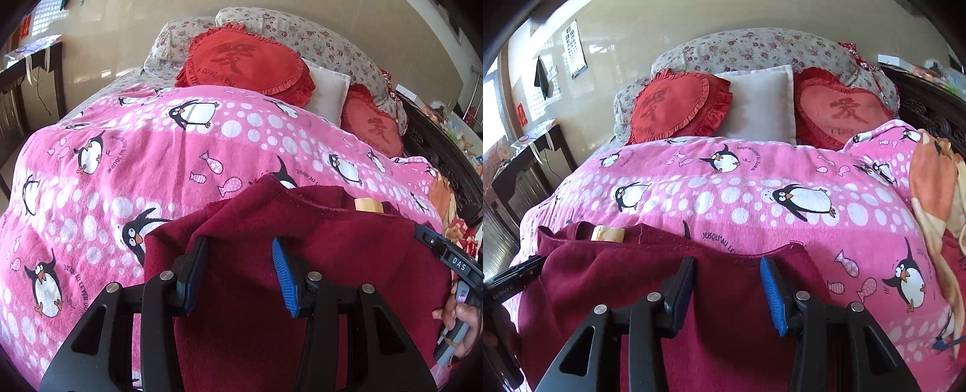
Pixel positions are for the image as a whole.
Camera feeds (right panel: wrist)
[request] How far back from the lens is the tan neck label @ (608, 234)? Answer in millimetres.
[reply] 147
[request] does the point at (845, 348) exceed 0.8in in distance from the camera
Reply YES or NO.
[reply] YES
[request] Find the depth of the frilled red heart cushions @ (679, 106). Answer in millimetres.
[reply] 456
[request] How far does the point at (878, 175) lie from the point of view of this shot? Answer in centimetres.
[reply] 16.9
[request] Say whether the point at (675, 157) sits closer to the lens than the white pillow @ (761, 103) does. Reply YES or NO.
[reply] YES
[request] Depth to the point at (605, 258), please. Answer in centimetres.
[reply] 12.9
